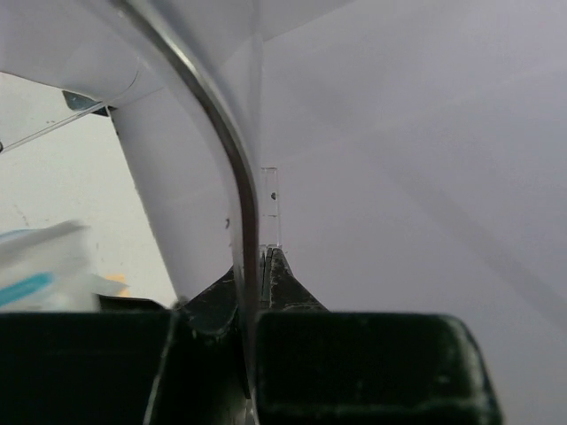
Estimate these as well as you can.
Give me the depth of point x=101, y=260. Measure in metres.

Roughly 0.581 metres.

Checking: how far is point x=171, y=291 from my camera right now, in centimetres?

Looks like 74.2 centimetres.

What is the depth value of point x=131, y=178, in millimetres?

Close to 732 millimetres.

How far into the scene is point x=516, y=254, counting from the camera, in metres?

That's 0.640 metres.

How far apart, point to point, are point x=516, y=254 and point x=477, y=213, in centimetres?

About 10.4 centimetres apart.

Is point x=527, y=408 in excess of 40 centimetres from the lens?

yes

